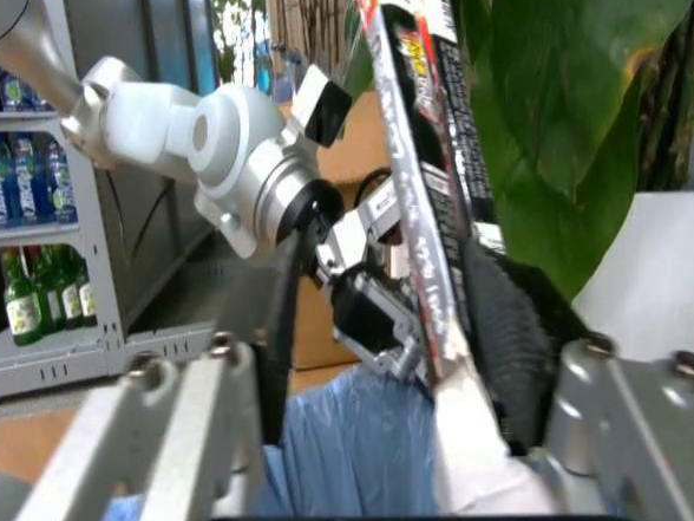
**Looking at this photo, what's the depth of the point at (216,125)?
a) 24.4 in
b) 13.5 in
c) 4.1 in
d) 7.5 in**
b

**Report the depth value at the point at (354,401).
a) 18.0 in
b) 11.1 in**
b

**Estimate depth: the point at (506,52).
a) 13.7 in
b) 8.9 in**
a

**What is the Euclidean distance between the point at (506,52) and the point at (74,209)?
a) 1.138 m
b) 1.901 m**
a

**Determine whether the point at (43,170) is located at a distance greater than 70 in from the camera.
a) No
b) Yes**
a

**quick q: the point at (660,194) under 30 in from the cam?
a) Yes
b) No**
a

